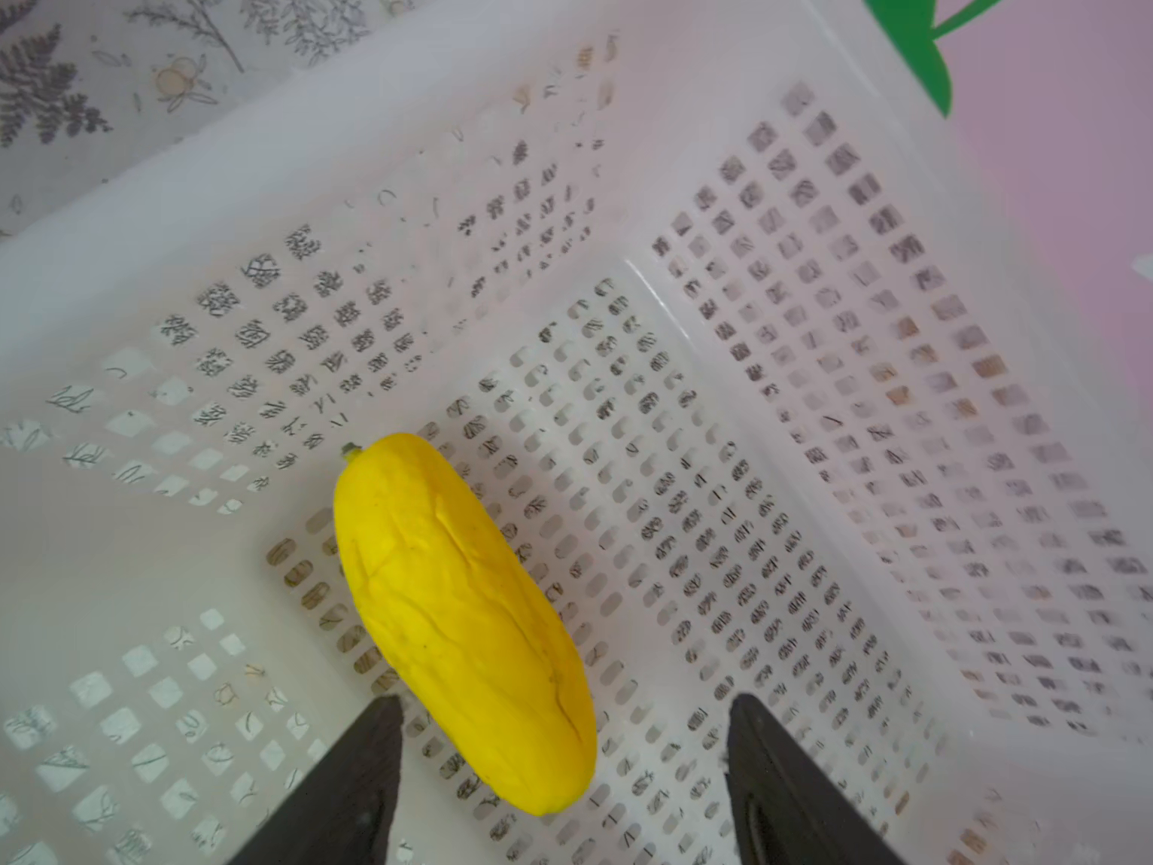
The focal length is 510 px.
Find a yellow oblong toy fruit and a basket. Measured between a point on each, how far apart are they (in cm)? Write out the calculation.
Yellow oblong toy fruit: pixel (463, 625), depth ≈ 14.2 cm
Basket: pixel (640, 252), depth ≈ 21.9 cm
Gap in the image plane ≈ 13.8 cm
Depth gap = 21.9 − 14.2 = 7.7 cm
Straight-line distance = √(gap in the image plane² + depth gap²) = √(13.8² + 7.7²) = 15.8 cm
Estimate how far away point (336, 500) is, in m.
0.155
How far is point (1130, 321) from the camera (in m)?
0.282
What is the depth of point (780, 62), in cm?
14.1
